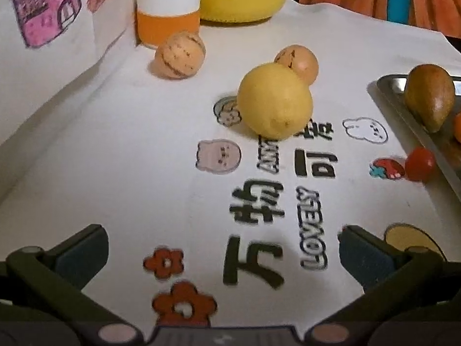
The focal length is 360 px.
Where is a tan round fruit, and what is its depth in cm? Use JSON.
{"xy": [297, 57], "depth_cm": 33.7}
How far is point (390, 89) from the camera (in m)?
0.345
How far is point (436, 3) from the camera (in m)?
0.806
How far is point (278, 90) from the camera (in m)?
0.254
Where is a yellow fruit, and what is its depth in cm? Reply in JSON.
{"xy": [273, 100], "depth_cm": 25.3}
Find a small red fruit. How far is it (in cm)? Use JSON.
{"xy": [420, 164], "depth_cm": 23.5}
